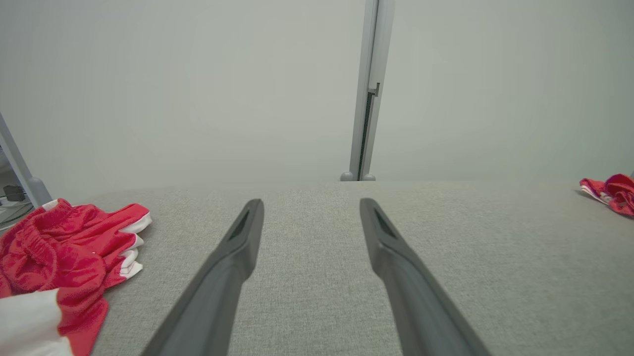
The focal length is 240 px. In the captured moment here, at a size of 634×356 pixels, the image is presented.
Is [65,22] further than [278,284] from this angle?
Yes

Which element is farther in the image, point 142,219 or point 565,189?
point 565,189

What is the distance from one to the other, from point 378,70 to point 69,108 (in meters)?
0.826

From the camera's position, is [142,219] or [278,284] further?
[142,219]

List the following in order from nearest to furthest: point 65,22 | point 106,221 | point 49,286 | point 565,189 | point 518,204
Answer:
point 49,286
point 106,221
point 518,204
point 565,189
point 65,22

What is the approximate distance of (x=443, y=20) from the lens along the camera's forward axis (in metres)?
0.572

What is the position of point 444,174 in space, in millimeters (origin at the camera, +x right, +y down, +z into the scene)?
(412, -49, 781)

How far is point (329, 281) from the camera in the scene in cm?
22.7

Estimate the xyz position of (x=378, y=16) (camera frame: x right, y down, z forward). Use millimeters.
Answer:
(150, -415, 572)

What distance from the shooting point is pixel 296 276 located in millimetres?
233

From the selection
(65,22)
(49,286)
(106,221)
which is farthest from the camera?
(65,22)

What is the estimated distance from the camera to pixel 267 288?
22.1 cm

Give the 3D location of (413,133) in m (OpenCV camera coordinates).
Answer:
(0.285, -0.163, 0.708)

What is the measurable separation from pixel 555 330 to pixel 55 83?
102.8 centimetres

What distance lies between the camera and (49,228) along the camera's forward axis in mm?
248

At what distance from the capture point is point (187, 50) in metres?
0.582

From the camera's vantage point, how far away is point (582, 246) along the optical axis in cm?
27.3

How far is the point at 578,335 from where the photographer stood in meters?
0.181

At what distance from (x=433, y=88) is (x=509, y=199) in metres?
0.392

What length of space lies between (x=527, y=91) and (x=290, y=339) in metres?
0.876

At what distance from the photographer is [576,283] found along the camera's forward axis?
8.87 inches

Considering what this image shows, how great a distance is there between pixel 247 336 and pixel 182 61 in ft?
2.151

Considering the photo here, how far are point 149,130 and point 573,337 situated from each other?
34.42 inches
